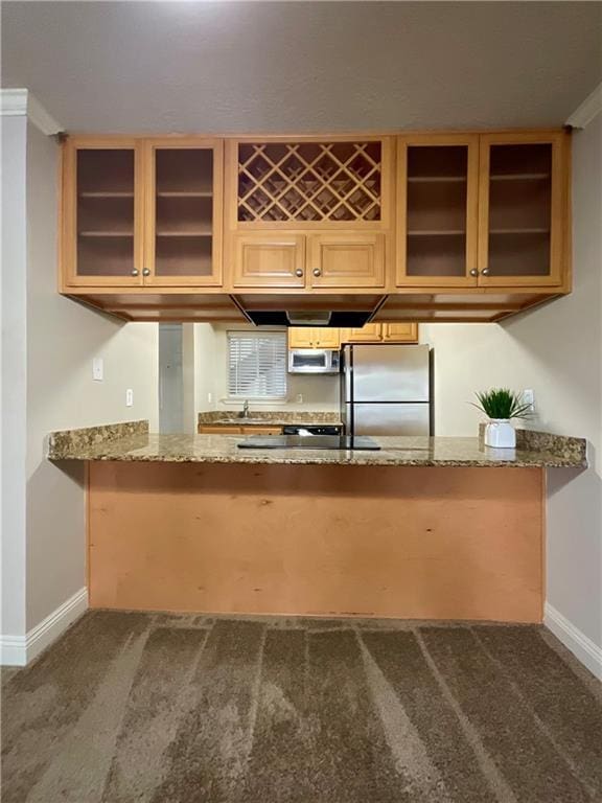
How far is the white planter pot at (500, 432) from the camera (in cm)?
194.4
